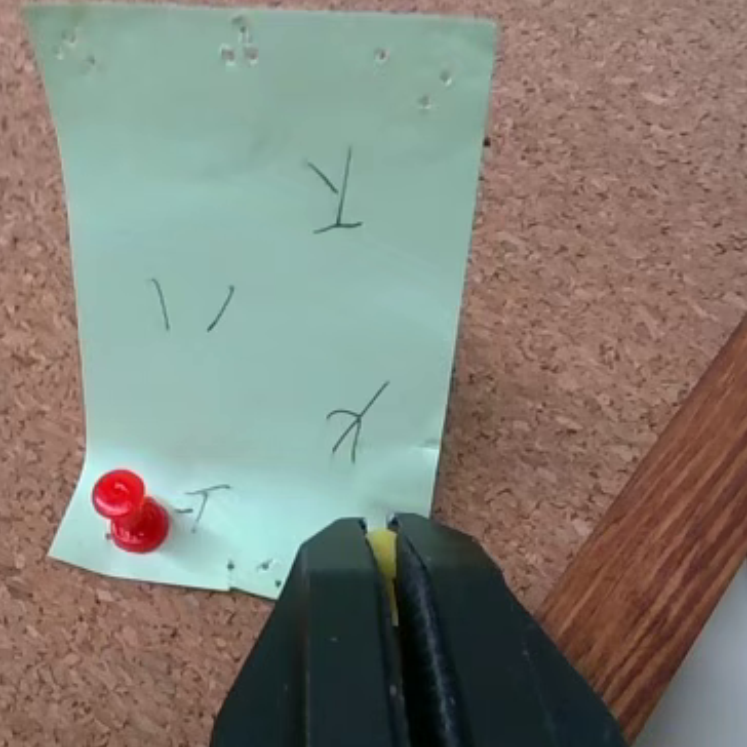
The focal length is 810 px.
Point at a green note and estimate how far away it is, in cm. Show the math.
Position in the image: (265, 306)
Edges: (76, 296), (459, 310)
Span in pixels = √((459 - 76)² + (310 - 296)²) = 383 px
Physical span ≈ 4.9 cm
Depth = focal length × physical span / span in pixels = 810 × 4.9 / 383 = 10.4 cm
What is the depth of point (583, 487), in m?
0.116
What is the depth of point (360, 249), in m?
0.098
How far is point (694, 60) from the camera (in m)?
0.160
